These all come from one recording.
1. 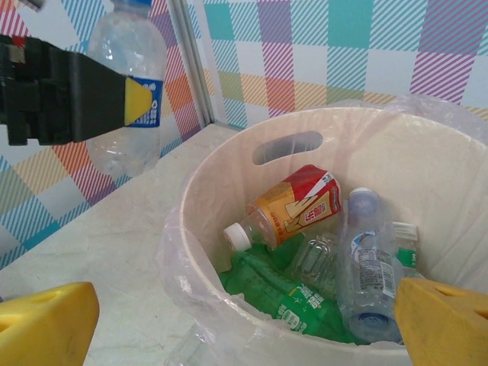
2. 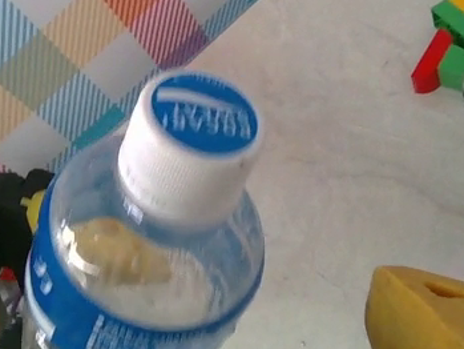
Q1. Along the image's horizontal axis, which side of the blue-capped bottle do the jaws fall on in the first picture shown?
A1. left

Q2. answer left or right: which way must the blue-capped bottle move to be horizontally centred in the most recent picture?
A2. right

